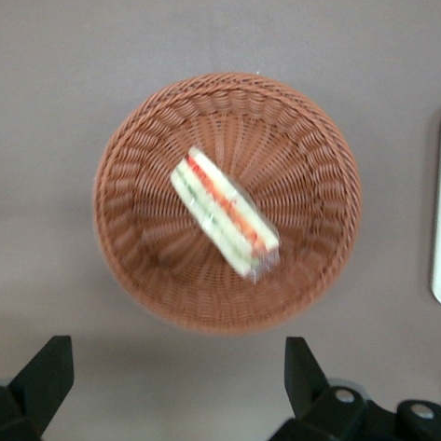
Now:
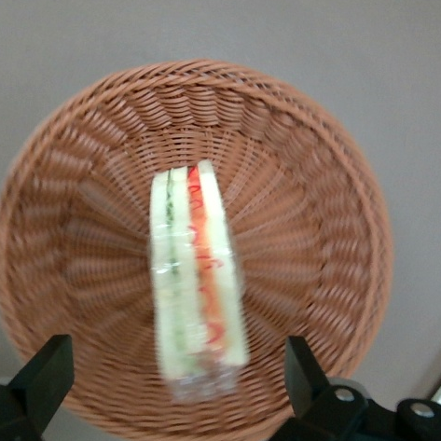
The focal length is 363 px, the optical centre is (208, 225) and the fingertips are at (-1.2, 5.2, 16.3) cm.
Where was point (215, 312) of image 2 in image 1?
[246, 228]
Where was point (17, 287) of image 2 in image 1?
[131, 273]
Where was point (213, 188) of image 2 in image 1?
[206, 161]
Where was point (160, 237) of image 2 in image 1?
[195, 208]
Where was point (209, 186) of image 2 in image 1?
[203, 162]
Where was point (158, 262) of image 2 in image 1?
[202, 222]
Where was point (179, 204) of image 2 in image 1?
[193, 183]
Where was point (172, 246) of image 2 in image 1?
[205, 208]
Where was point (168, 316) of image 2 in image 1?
[224, 245]
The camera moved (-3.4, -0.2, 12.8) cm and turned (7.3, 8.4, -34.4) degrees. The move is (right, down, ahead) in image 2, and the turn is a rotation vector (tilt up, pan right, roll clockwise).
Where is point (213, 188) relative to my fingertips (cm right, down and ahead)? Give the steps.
Same point in image 1: (206, 161)
Lens distortion: small
With the camera's turn undone = (206, 161) rotated by (-7.3, -8.4, 34.4) degrees = (179, 200)
Parallax in x = 179 - 213 = -34 px
Pixels from centre = 179 - 208 = -29 px
Depth = (focal length × move right - pixels from centre × move ahead) / parallax = (363 × (-3.4) - (-29) × 12.8) / (-34) = (-1234.2 - (-371.2)) / (-34) = -863 / (-34) = 25.4 cm
Right of the camera = (x - centre x) × depth / focal length = (213 - 208) × 25.4 / 363 = 0.3 cm
Down from the camera = (y - centre y) × depth / focal length = (188 - 225) × 25.4 / 363 = -2.6 cm
From the fingertips = (right, down, depth) - fingertips = (0.3, -2.6, 25.4) - (-1.2, 5.2, 16.3) = (1.5, -7.8, 9.1) cm
Between the fingers? no
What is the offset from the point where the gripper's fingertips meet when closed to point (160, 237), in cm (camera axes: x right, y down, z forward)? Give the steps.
Same point in image 1: (195, 208)
Lens distortion: small
With the camera's turn undone = (195, 208) rotated by (-7.3, -8.4, 34.4) degrees = (143, 232)
Parallax in x = 143 - 160 = -17 px
Pixels from centre = 143 - 208 = -65 px
Depth = (focal length × move right - pixels from centre × move ahead) / parallax = (363 × (-3.4) - (-65) × 12.8) / (-17) = (-1234.2 - (-832)) / (-17) = -402.2 / (-17) = 23.7 cm
Right of the camera = (x - centre x) × depth / focal length = (160 - 208) × 23.7 / 363 = -3.1 cm
Down from the camera = (y - centre y) × depth / focal length = (237 - 225) × 23.7 / 363 = 0.8 cm
From the fingertips = (right, down, depth) - fingertips = (-3.1, 0.8, 23.7) - (-1.2, 5.2, 16.3) = (-1.9, -4.4, 7.4) cm
Between the fingers? no
